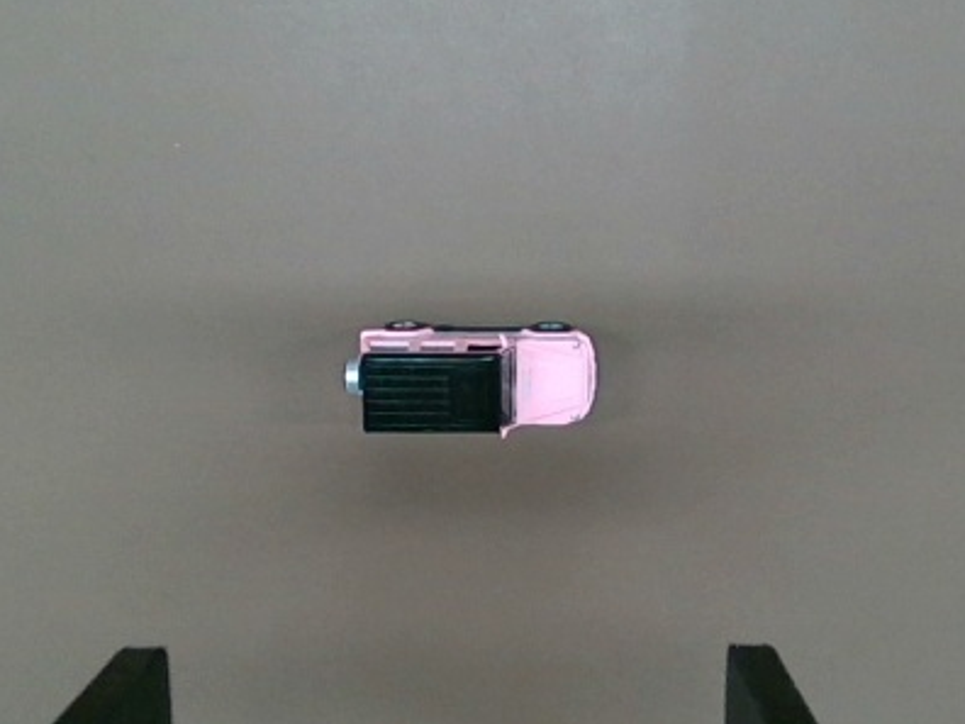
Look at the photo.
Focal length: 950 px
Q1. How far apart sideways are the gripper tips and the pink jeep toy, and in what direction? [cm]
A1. left 3.4

